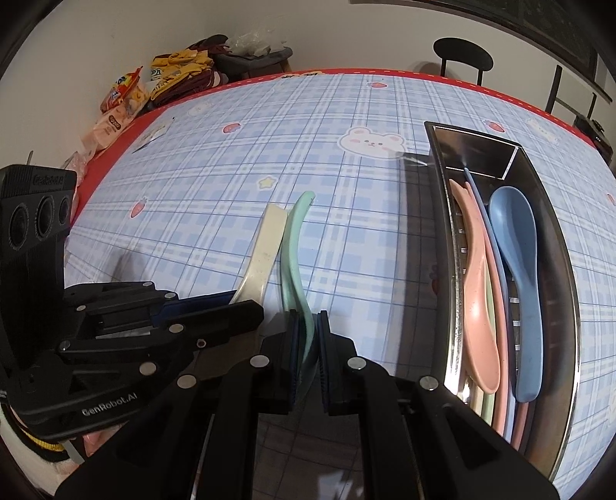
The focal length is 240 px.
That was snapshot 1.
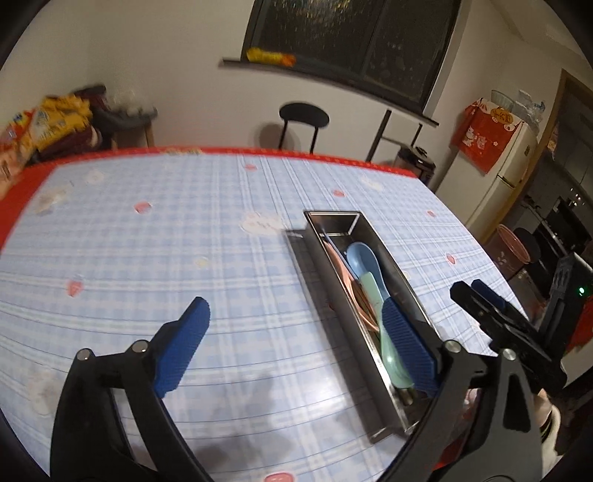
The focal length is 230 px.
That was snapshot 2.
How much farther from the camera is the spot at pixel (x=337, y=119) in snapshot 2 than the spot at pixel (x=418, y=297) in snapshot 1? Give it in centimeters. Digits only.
110
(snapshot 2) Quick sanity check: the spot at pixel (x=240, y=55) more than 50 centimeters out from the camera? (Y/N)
Y
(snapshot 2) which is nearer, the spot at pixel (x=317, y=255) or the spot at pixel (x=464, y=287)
spot at pixel (x=464, y=287)
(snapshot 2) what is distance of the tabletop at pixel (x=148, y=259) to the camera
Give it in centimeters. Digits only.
23
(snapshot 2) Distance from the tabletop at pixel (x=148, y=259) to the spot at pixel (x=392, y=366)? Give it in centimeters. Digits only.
30
